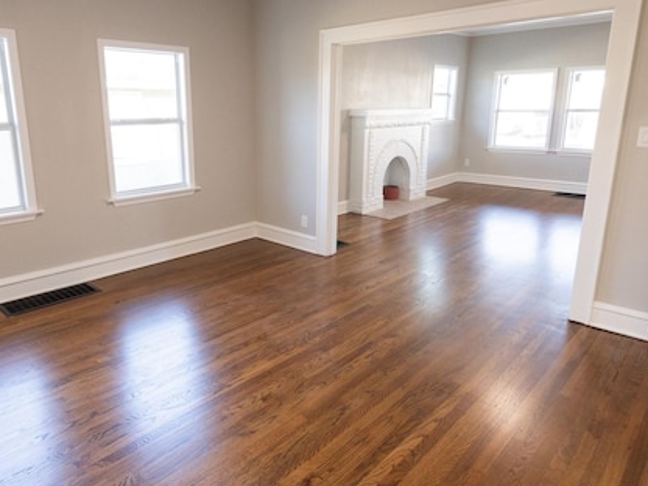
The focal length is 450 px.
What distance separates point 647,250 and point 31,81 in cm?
445

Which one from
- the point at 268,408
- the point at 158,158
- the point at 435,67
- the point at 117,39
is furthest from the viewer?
the point at 435,67

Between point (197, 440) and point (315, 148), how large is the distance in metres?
3.06

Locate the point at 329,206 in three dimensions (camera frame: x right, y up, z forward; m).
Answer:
(0.03, 0.38, 4.56)

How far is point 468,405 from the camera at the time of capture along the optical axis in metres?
2.47

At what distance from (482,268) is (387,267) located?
0.88m

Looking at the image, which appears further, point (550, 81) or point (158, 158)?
point (550, 81)

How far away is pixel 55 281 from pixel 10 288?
344 millimetres

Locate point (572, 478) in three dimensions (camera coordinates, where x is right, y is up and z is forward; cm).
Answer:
(100, -96, 205)

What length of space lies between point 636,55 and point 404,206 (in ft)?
14.0

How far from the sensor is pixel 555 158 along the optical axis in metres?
8.23

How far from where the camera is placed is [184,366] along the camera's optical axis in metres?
2.65

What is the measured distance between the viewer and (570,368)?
2871mm

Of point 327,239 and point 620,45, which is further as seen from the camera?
point 327,239

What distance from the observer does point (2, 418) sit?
2129 millimetres

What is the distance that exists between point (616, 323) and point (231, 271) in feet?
9.75

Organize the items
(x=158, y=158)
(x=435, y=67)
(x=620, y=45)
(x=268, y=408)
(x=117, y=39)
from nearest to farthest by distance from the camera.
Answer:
(x=268, y=408), (x=620, y=45), (x=117, y=39), (x=158, y=158), (x=435, y=67)

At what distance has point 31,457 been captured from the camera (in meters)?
1.92

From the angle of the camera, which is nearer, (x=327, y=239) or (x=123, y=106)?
(x=123, y=106)

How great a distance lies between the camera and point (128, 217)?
4001mm

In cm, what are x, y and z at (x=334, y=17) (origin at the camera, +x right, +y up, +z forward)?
(8, 205, 396)

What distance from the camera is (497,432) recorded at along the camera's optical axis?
90.2 inches

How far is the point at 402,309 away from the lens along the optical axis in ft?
11.7
